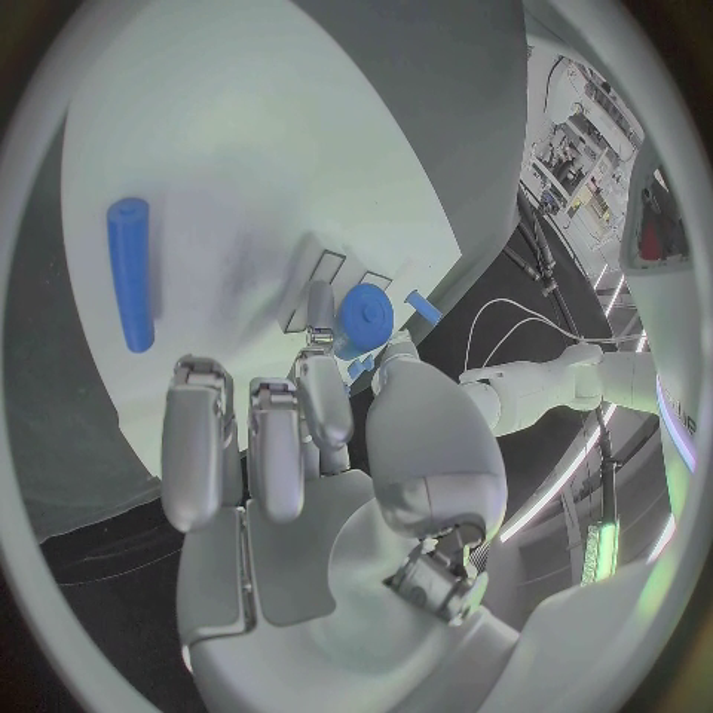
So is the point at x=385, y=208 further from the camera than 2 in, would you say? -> Yes
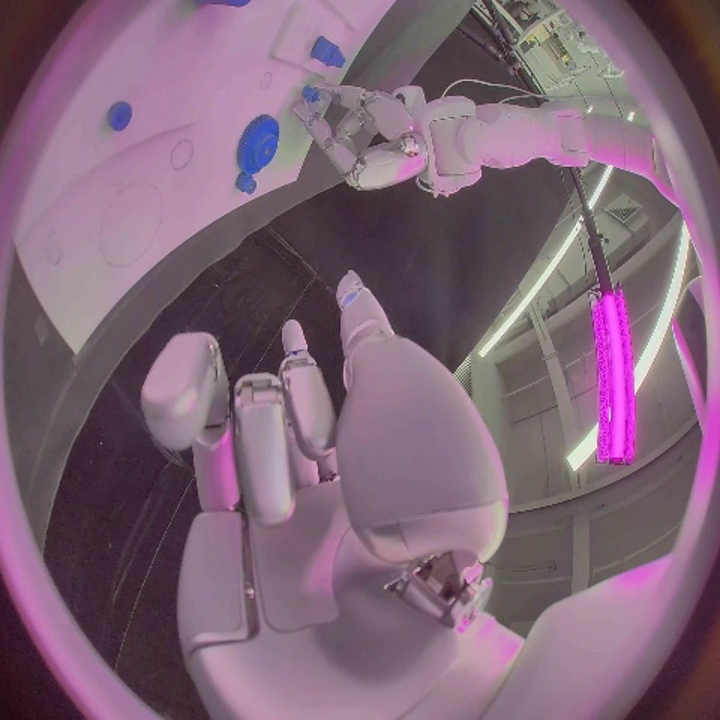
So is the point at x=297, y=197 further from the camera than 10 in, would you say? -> Yes
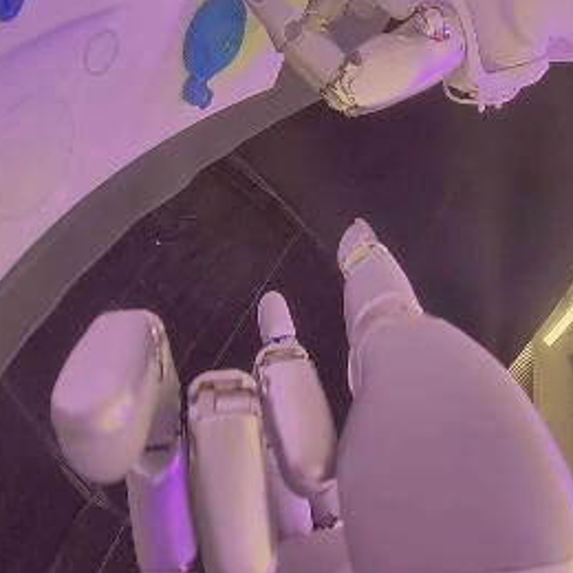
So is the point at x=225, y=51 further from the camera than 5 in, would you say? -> Yes
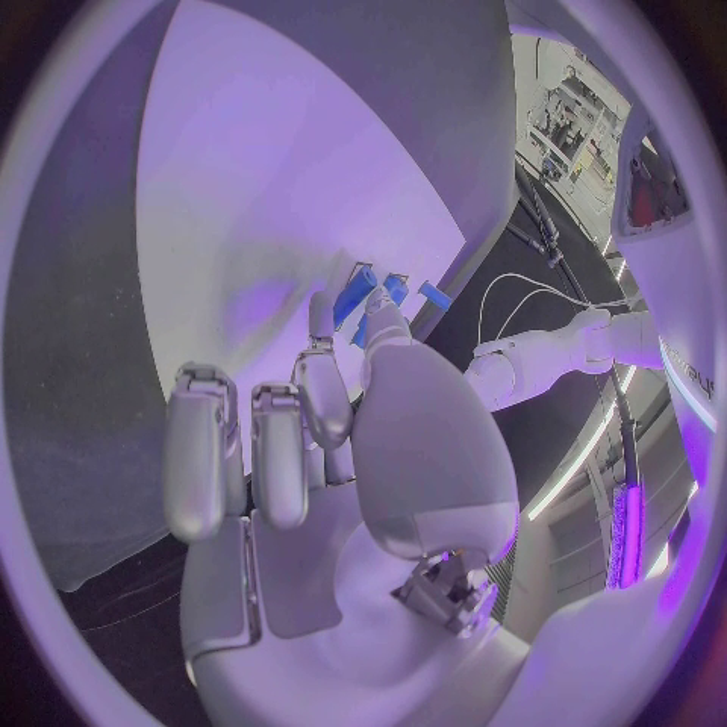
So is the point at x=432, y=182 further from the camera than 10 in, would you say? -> No
